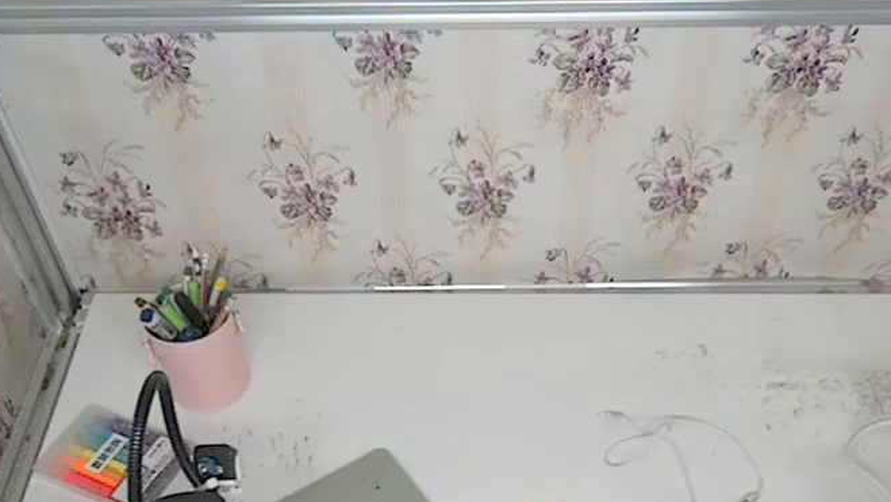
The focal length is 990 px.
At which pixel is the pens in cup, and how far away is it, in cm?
(202, 301), 104.9 cm
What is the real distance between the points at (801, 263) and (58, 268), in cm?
91.6
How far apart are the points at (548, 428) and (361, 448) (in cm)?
20.5
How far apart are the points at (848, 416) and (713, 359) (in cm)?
16.3
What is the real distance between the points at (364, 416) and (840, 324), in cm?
59.2
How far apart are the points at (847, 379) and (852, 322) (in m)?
0.102
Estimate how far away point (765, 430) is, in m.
1.090
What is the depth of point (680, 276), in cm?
125.1
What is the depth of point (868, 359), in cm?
115.2
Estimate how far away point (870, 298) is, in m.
1.247
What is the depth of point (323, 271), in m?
1.225
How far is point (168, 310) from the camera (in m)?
1.022
